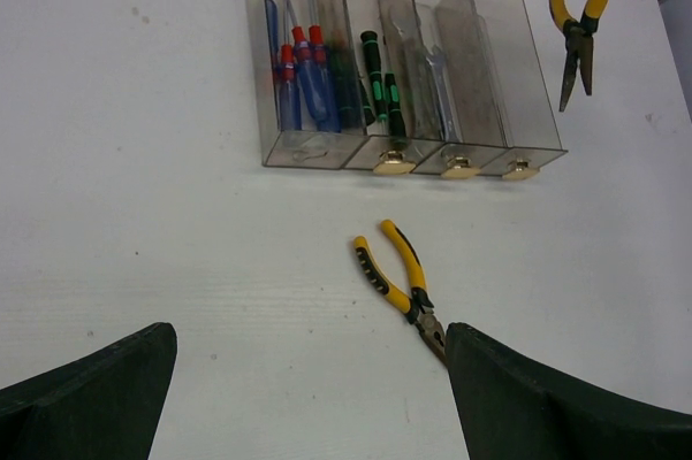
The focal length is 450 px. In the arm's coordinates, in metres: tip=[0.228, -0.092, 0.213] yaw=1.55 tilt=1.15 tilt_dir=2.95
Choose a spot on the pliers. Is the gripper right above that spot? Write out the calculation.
Pliers: at (578, 33)
Spot straight below the gripper: (220, 365)
Offset right in the image ~ 0.274 m
Offset up in the image ~ 0.280 m
Image right, in the arm's axes = (cos(yaw), sin(yaw)) = (cos(1.55), sin(1.55)) = (0.021, 1.000)
Image up, in the arm's axes = (-sin(yaw), cos(yaw)) = (-1.000, 0.021)
Move = offset right * image right + offset up * image up = 0.274 * (0.021, 1.000) + 0.280 * (-1.000, 0.021) = (-0.274, 0.280) m
Target = tip + move = (0.228, -0.092) + (-0.274, 0.280) = (-0.046, 0.188) m
Distance to move = sqrt((-0.274)**2 + 0.280**2) = 0.392 m
Lined up (within 0.02 m)? 0.392 >= 0.02, so no
